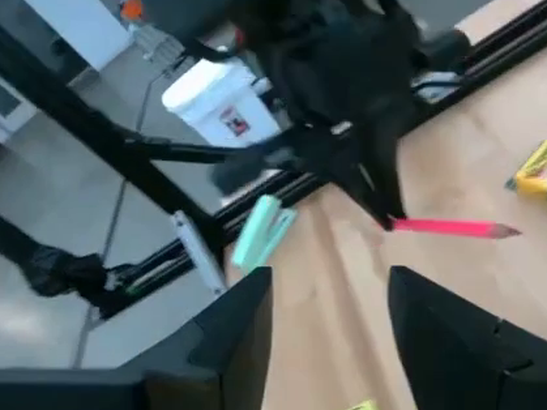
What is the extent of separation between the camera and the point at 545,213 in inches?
16.50

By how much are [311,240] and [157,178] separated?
238 millimetres

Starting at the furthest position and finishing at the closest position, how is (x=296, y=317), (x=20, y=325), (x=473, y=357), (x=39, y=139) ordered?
(x=39, y=139) → (x=20, y=325) → (x=296, y=317) → (x=473, y=357)

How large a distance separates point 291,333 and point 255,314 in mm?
462

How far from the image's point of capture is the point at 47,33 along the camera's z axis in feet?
17.448

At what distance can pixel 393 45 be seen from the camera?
0.661 ft

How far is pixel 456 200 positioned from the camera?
1.623 ft

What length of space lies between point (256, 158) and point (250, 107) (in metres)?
2.037

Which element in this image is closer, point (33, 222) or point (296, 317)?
point (296, 317)

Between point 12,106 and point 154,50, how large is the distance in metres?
4.080

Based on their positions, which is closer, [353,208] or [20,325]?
[353,208]

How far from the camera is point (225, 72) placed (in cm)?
205.6

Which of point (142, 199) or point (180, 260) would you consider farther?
point (142, 199)

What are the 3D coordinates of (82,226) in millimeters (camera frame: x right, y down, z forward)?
(-1528, 175, 3441)

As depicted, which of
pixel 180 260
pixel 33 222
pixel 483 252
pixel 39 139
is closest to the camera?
pixel 483 252

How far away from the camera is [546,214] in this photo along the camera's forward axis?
41.7cm

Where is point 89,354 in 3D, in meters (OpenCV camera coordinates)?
(-0.979, 0.798, 2.264)

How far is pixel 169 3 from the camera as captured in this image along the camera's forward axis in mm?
186

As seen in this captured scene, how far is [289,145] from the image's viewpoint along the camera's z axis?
0.263 metres

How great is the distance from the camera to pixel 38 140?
5449mm

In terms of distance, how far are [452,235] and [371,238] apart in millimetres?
103

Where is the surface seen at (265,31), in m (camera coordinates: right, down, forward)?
(-0.004, -0.098, 0.242)

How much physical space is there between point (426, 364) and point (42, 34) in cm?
634.5
